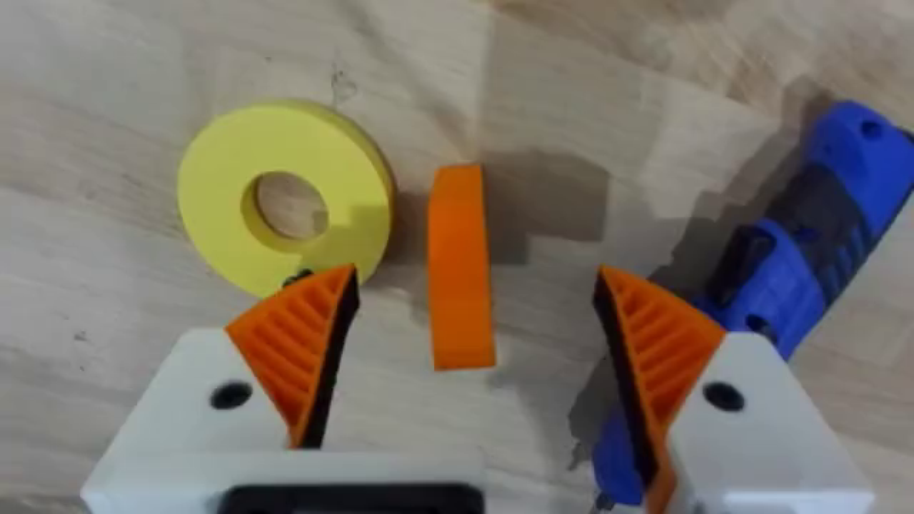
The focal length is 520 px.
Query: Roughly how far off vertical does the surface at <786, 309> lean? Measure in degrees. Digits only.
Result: 84
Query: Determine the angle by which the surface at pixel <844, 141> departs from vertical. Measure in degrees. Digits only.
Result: 38
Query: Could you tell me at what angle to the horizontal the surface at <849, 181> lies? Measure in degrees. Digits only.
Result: 22
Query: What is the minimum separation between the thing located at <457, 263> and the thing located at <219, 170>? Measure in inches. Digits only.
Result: 0.8
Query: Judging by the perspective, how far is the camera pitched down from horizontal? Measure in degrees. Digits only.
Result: 63
